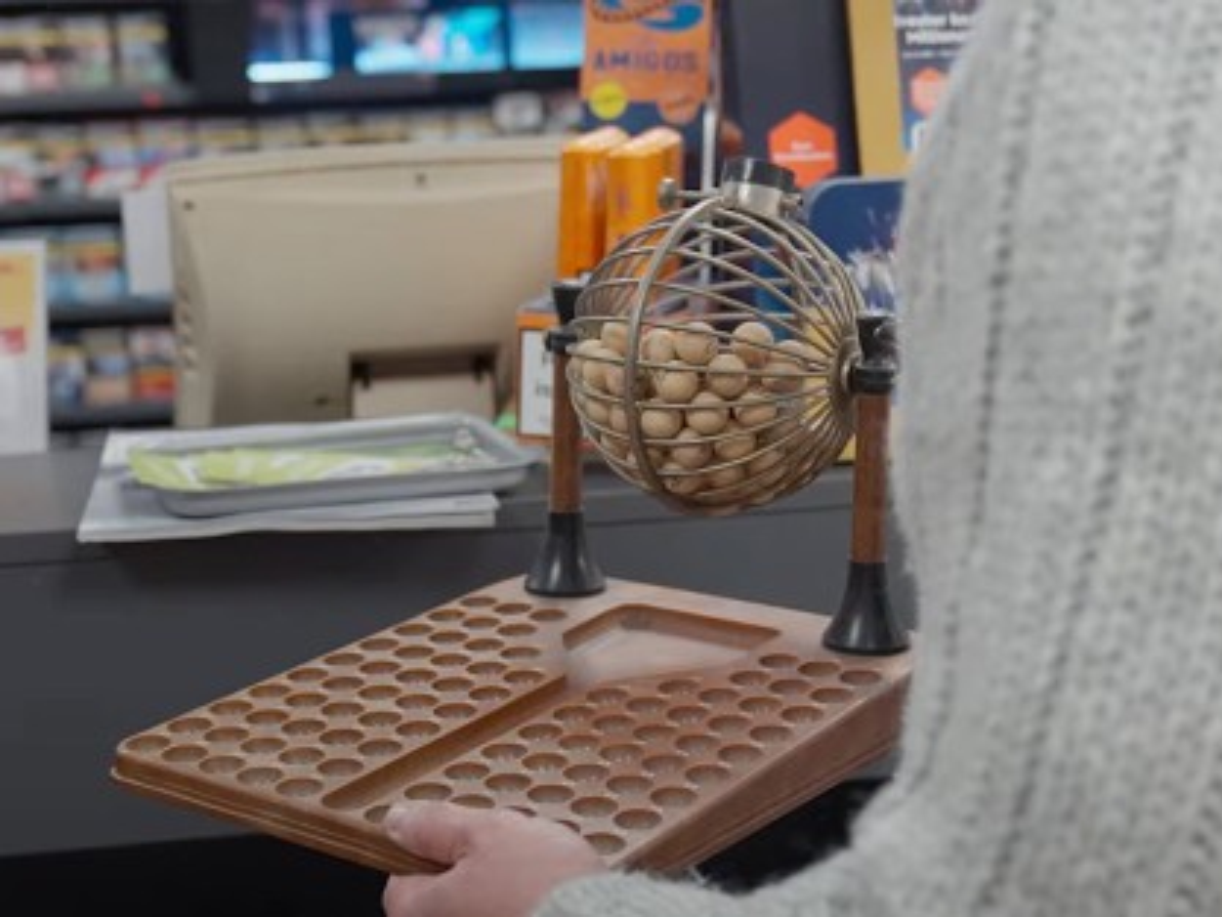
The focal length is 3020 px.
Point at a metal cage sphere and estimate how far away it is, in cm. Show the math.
Pixel: (716, 358)
Edge pixels: (695, 514), (737, 209)
Size in the image = sqrt((737 - 695)^2 + (514 - 209)^2) = 308 px
True size: about 17.4 cm
Distance from the camera = focal length * true size / size in the image = 3020 * 17.4 / 308 = 170.6 cm
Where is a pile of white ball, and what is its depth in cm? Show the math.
Pixel: (698, 402)
Edge pixels: (572, 382), (801, 417)
Size in the image = sqrt((801 - 572)^2 + (417 - 382)^2) = 232 px
True size: about 13.0 cm
Distance from the camera = focal length * true size / size in the image = 3020 * 13.0 / 232 = 169.2 cm
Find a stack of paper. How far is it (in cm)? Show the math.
Pixel: (156, 522)
Edge pixels: (92, 496), (493, 520)
Size in the image = sqrt((493 - 92)^2 + (520 - 496)^2) = 402 px
True size: about 28.7 cm
Distance from the camera = focal length * true size / size in the image = 3020 * 28.7 / 402 = 215.6 cm
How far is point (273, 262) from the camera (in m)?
2.476
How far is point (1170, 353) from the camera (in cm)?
108.2
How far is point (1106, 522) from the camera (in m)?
1.086
